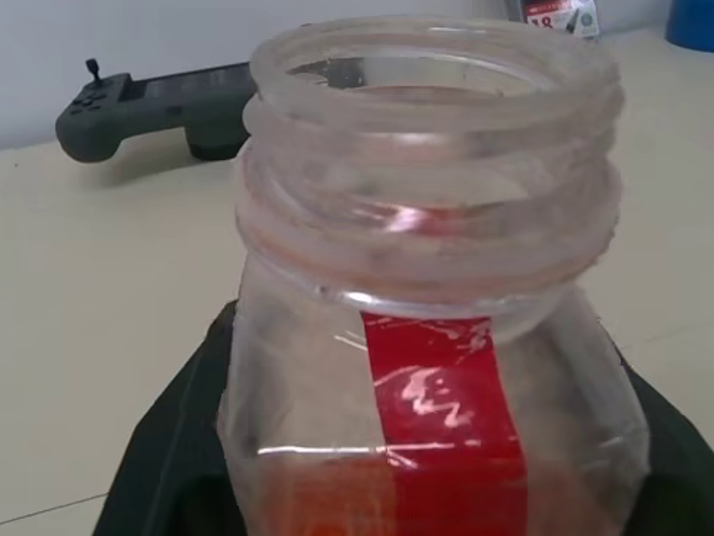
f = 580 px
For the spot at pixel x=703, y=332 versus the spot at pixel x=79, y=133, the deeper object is the spot at pixel x=79, y=133.
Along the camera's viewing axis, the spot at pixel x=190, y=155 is 44.5 cm out.
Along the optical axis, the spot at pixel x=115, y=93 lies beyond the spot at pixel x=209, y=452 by 34.1 cm.
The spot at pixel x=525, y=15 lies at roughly 48.8 cm from the camera.
